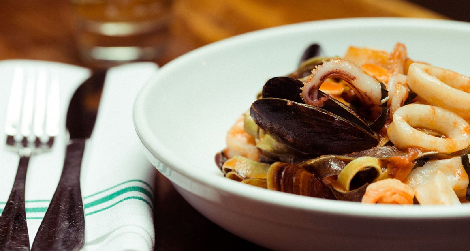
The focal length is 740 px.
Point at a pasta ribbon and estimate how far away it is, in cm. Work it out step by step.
Pixel: (357, 168)
Edge pixels: (337, 179), (379, 161)
Size in pixels = √((379 − 337)² + (179 − 161)²) = 46 px
Physical size ≈ 2.2 cm
Distance from the camera = focal length × physical size / size in pixels = 740 × 2.2 / 46 = 35.4 cm
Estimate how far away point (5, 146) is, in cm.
43.9
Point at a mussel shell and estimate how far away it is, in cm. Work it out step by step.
Pixel: (310, 127)
Edge pixels: (250, 111), (375, 145)
Size in pixels = √((375 − 250)² + (145 − 111)²) = 130 px
Physical size ≈ 6.3 cm
Distance from the camera = focal length × physical size / size in pixels = 740 × 6.3 / 130 = 35.9 cm
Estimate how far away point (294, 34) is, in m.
0.52
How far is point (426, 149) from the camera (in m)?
0.36
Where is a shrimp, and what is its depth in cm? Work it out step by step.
Pixel: (388, 192)
Edge pixels: (366, 192), (414, 192)
Size in pixels = 414 − 366 = 48 px
Physical size ≈ 2.1 cm
Distance from the camera = focal length × physical size / size in pixels = 740 × 2.1 / 48 = 32.4 cm
